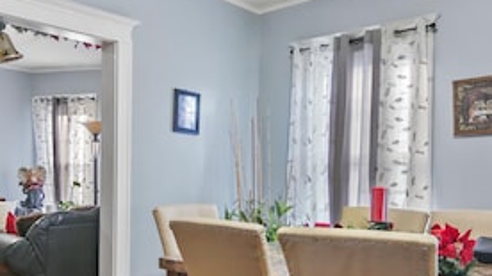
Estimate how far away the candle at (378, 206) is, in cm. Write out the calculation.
Edge pixels: (379, 185), (378, 223)
Real size ≈ 16.3 cm
Size in pixels = √((379 − 378)² + (223 − 185)²) = 38 px
Focal length ≈ 520 px
Distance = focal length × real size / size in pixels = 520 × 16.3 / 38 = 223.1 cm
